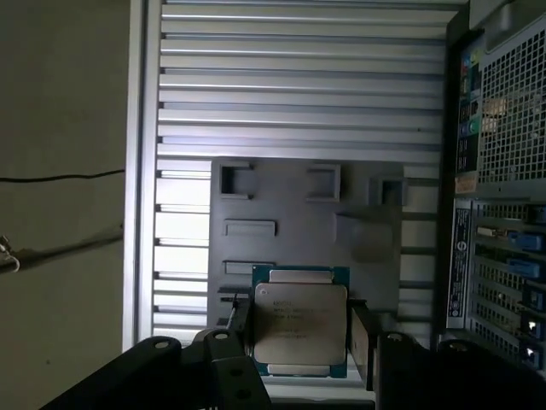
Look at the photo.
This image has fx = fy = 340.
Operator: Which is closest to the camera between the cpu @ (300,319) and pixel (106,136)? Answer in a sentence.
Robot: The cpu @ (300,319) is closer.
Operator: the depth at the grey tray @ (299,214)? Tell me briefly.
Robot: Maybe 382 mm.
Operator: So is pixel (532,125) further from the camera than 100 mm, would you say? True or false?
Robot: True.
Operator: Depth of pixel (395,133) from the viewer? Tell me briefly.
Robot: Somewhere near 382 mm.
Operator: the depth at pixel (42,342)? Tell me briefly.
Robot: About 1277 mm.
